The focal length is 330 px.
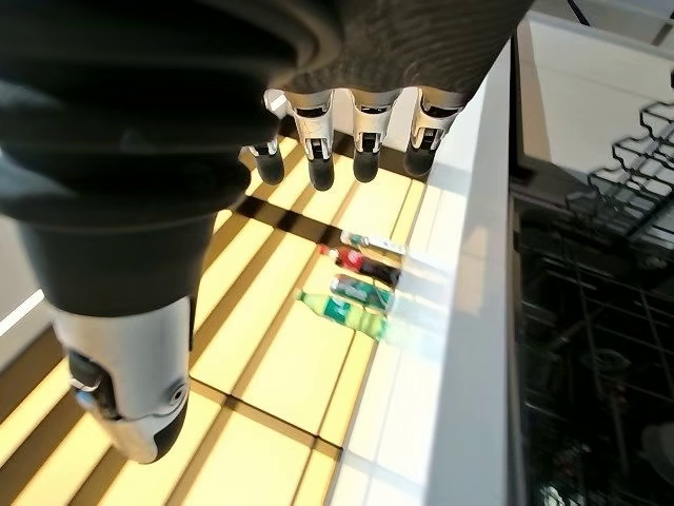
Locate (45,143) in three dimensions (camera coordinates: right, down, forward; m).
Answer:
(-0.037, -0.017, 0.044)

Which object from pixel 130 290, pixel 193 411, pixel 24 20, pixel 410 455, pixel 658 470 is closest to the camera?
pixel 24 20

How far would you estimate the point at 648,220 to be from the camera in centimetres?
36.5

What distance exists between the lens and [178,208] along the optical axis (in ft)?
0.18

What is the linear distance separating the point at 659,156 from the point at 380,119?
1.125 ft

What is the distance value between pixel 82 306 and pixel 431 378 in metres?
0.20

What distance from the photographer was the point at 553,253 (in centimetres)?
43.2

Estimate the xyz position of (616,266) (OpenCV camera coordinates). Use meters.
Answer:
(0.369, -0.008, 0.417)

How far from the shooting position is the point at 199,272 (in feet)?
0.23

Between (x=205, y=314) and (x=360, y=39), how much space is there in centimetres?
84.7

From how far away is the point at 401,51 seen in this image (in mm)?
73

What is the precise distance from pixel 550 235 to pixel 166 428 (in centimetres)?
48.2

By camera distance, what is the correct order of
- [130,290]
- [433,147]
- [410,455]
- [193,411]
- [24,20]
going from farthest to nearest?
[193,411]
[410,455]
[433,147]
[130,290]
[24,20]

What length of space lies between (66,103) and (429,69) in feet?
0.24

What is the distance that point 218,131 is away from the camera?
0.182 ft

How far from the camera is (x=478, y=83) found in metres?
0.09

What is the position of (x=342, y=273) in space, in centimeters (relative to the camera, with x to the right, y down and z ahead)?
(5.2, 0.5, 86.4)

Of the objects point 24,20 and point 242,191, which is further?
point 242,191

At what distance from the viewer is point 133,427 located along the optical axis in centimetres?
7.9

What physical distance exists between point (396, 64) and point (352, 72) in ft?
0.03

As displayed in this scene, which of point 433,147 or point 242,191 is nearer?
point 242,191

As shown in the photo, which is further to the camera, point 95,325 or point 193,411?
point 193,411

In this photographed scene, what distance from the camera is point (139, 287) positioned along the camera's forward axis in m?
0.06
